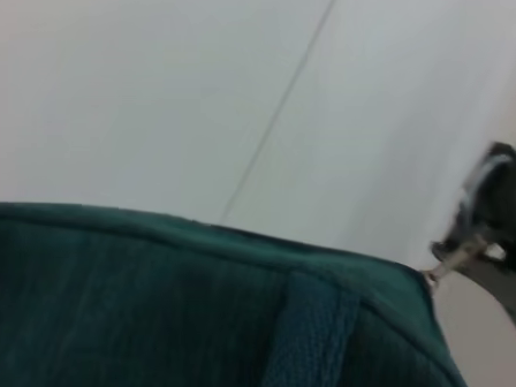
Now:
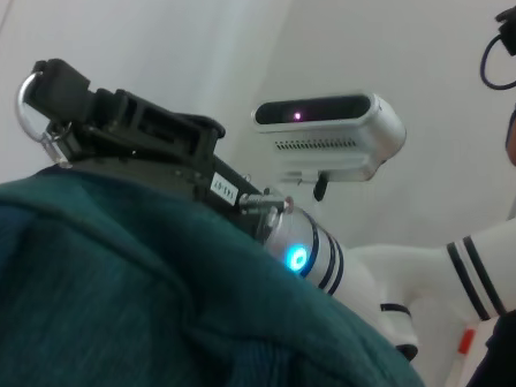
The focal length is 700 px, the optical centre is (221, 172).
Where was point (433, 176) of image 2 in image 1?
out of view
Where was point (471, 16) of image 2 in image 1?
out of view
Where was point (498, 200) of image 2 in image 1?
out of view
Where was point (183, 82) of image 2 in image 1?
[410, 205]
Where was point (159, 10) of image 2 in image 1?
[397, 133]
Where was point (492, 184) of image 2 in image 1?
out of view
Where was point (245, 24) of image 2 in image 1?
[477, 148]
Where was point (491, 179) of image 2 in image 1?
out of view
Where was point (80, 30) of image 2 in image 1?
[323, 151]
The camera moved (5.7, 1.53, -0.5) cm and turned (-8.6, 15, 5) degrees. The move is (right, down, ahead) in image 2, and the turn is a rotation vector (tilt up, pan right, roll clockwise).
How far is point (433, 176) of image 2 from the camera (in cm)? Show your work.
In image 1: out of view, so can't triangulate
Depth ≈ 156.3 cm
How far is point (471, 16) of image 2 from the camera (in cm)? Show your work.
In image 1: out of view, so can't triangulate
Depth ≈ 154.4 cm
